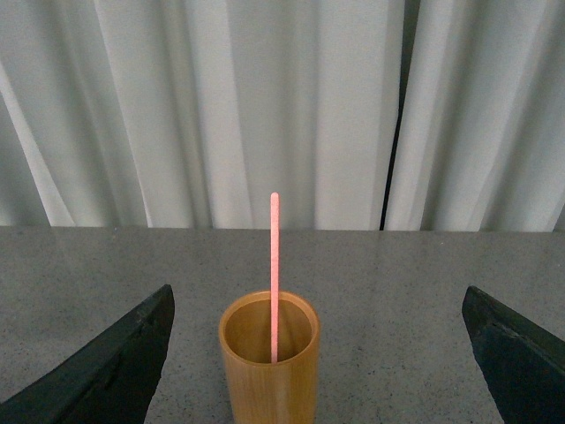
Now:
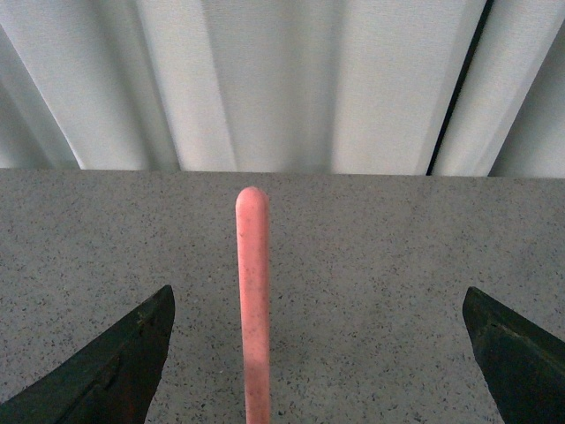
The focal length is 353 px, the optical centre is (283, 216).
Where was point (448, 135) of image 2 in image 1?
[388, 204]
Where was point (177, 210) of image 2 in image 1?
[215, 251]
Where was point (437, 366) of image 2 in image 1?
[374, 326]
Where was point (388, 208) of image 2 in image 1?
[351, 248]
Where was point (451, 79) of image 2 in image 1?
[382, 170]
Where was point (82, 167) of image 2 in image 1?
[149, 225]
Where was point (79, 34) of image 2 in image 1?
[168, 147]
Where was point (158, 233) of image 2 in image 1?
[204, 263]
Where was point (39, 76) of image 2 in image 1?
[140, 169]
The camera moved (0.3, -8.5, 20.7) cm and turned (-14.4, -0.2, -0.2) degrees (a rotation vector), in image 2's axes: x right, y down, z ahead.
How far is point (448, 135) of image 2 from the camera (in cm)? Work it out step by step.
In image 1: (388, 204)
Lens distortion: small
With the camera's turn undone = (388, 204) rotated by (14.4, 0.2, 0.2) degrees = (394, 113)
Parallax in x = 394 - 448 = -54 px
Pixels from centre = 394 - 283 = 111 px
Depth = (focal length * move right - pixels from centre * move ahead) / parallax = (353 * 0.3 - 111 * 20.7) / (-54) = (105.9 - 2297.7) / (-54) = -2191.8 / (-54) = 40.6 cm
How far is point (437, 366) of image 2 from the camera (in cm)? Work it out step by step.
In image 1: (374, 326)
Lens distortion: small
With the camera's turn undone = (374, 326) rotated by (14.4, 0.2, 0.2) degrees = (371, 234)
Parallax in y = 234 - 366 = -132 px
Pixels from centre = 234 - 216 = 18 px
Depth = (focal length * move down - pixels from centre * move ahead) / parallax = (353 * (-8.5) - 18 * 20.7) / (-132) = (-3000.5 - 372.6) / (-132) = -3373.1 / (-132) = 25.6 cm
